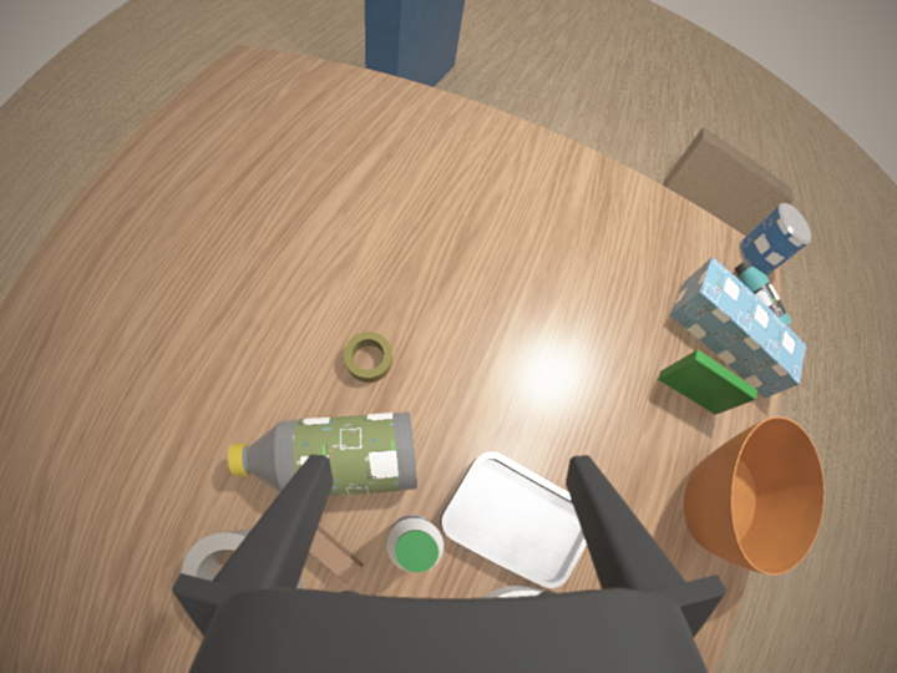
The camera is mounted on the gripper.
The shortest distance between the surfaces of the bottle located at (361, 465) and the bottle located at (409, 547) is 0.023 metres.
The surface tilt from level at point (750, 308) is 0 degrees.
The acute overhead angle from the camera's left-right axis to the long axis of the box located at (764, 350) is 37 degrees.
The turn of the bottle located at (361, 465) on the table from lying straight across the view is 7 degrees.
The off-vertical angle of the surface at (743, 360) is 0 degrees.
